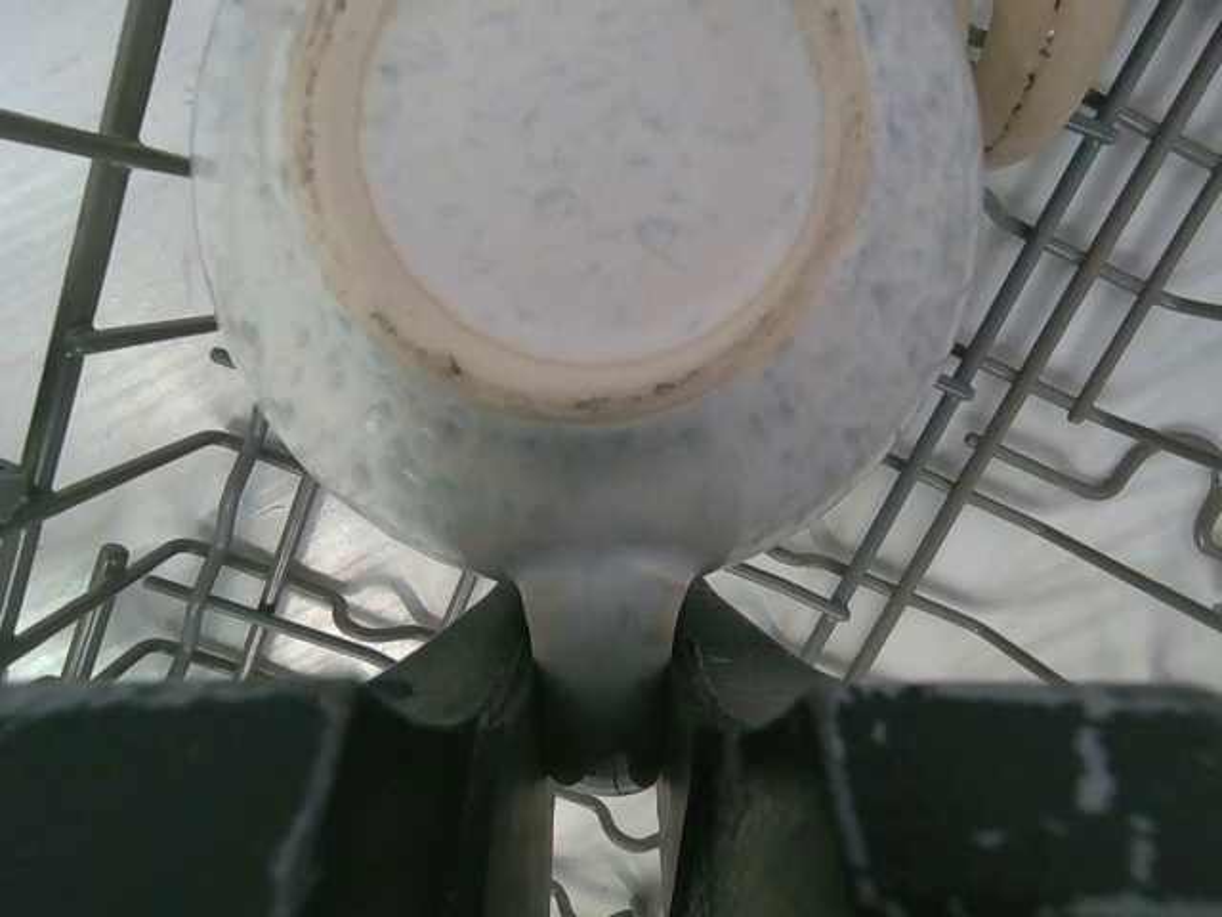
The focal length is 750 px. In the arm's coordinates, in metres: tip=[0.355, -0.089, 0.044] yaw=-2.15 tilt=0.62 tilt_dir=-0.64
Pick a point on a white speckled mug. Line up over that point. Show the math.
White speckled mug: at (592, 281)
Where the gripper would land: (605, 552)
Offset right in the picture ≈ -0.003 m
Offset up in the picture ≈ 0.054 m
Picture right, in the arm's axes = (cos(yaw), sin(yaw)) = (cos(-2.15), sin(-2.15)) = (-0.547, -0.837)
Picture up, in the arm's axes = (-sin(yaw), cos(yaw)) = (0.837, -0.547)
Move = offset right · picture right + offset up · picture up = -0.003 · (-0.547, -0.837) + 0.054 · (0.837, -0.547) = (0.047, -0.027) m
New position = tip + move = (0.355, -0.089) + (0.047, -0.027) = (0.402, -0.116) m
Distance to move = √(0.047² + (-0.027)²) = 0.054 m
Lined up before the move (within 0.02 m)? 0.054 ≥ 0.02, so no
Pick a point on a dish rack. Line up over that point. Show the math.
Dish rack: at (875, 577)
Where the gripper would land: (605, 552)
Offset right in the picture ≈ 0.066 m
Offset up in the picture ≈ -0.019 m
Picture right, in the arm's axes = (cos(yaw), sin(yaw)) = (cos(-2.15), sin(-2.15)) = (-0.547, -0.837)
Picture up, in the arm's axes = (-sin(yaw), cos(yaw)) = (0.837, -0.547)
Move = offset right · picture right + offset up · picture up = 0.066 · (-0.547, -0.837) + (-0.019) · (0.837, -0.547) = (-0.052, -0.045) m
New position = tip + move = (0.355, -0.089) + (-0.052, -0.045) = (0.303, -0.134) m
Distance to move = √((-0.052)² + (-0.045)²) = 0.069 m
Lined up before the move (within 0.02 m)? 0.069 ≥ 0.02, so no
